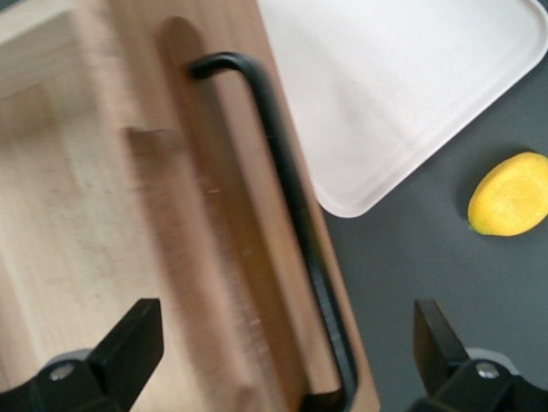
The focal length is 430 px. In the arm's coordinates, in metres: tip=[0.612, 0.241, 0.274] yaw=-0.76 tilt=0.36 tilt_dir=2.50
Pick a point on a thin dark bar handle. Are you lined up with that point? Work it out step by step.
Thin dark bar handle: pixel (320, 406)
Going straight down, the gripper lands at: (403, 165)
Gap right in the image ≈ 0.000 m
Gap up in the image ≈ -0.069 m
Image right, in the arm's axes = (cos(yaw), sin(yaw)) = (cos(-0.76), sin(-0.76)) = (0.725, -0.689)
Image up, in the arm's axes = (-sin(yaw), cos(yaw)) = (0.689, 0.725)
Move = gap right × image right + gap up × image up = 0.000 × (0.725, -0.689) + (-0.069) × (0.689, 0.725) = (-0.048, -0.050) m
New position = tip + move = (0.612, 0.241) + (-0.048, -0.050) = (0.564, 0.191) m
Distance to move = √((-0.048)² + (-0.050)²) = 0.069 m
Lined up (within 0.02 m)? 0.069 ≥ 0.02, so no
